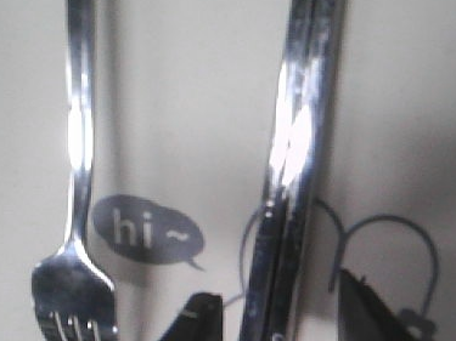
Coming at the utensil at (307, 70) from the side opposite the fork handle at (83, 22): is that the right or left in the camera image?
right

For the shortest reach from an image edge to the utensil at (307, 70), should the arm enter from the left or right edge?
right

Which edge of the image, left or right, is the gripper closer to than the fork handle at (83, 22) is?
right

